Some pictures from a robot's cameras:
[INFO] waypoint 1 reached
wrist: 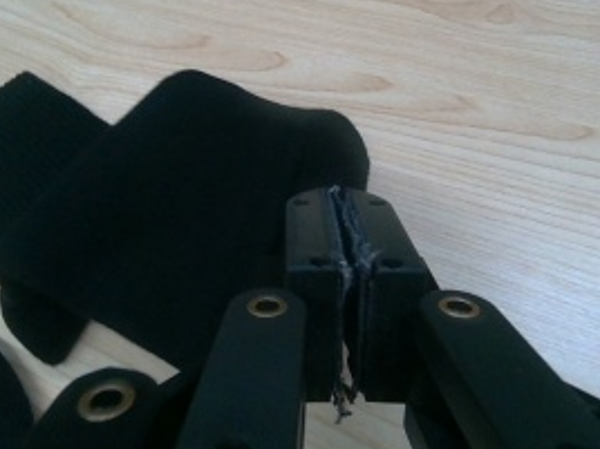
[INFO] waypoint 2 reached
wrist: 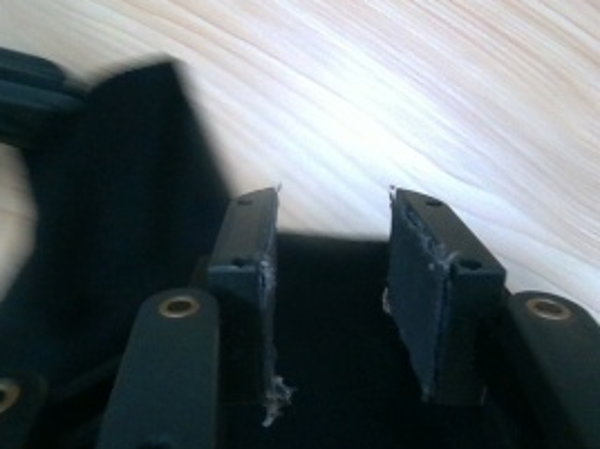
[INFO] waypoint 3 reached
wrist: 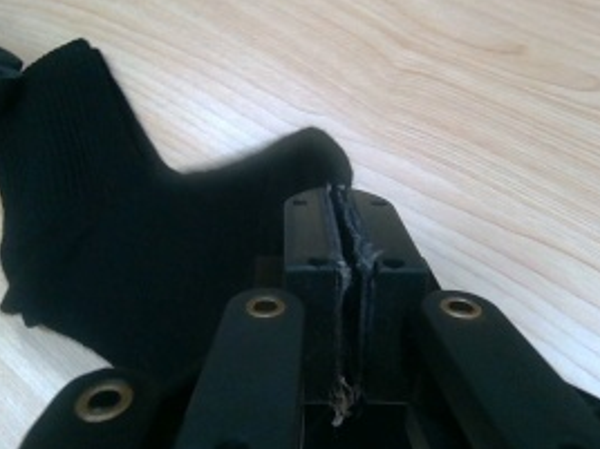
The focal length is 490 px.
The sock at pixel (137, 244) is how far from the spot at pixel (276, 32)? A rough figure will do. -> 14 centimeters.
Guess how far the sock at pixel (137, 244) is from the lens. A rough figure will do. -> 22 centimeters.
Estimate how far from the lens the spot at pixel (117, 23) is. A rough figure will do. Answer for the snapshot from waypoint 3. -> 28 centimeters.
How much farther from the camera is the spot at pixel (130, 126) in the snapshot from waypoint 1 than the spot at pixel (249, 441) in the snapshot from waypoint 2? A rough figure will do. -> 6 centimeters.
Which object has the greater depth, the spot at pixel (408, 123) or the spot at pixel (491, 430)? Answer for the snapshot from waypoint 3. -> The spot at pixel (408, 123).
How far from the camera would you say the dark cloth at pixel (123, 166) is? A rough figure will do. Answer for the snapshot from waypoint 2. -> 18 centimeters.
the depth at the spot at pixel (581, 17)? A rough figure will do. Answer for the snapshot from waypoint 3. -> 27 centimeters.
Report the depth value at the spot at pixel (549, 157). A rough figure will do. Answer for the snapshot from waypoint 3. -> 23 centimeters.
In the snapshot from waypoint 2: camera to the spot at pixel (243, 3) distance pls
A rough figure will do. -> 21 centimeters.
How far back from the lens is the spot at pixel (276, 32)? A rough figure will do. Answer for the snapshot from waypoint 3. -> 27 centimeters.
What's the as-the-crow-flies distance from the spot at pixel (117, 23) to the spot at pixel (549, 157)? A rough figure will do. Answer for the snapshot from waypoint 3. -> 25 centimeters.
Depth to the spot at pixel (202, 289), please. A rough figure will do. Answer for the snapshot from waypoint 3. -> 21 centimeters.
